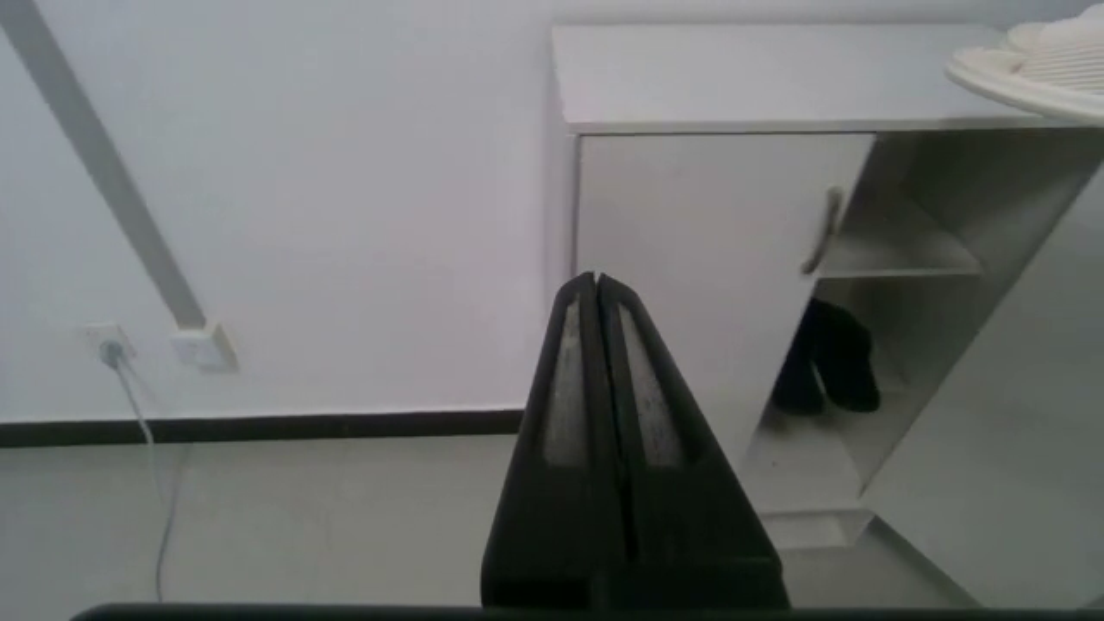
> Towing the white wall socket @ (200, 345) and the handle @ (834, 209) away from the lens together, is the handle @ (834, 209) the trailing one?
Yes.
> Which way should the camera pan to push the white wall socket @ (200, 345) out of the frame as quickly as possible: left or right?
Right.
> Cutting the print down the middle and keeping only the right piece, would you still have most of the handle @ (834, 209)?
Yes.
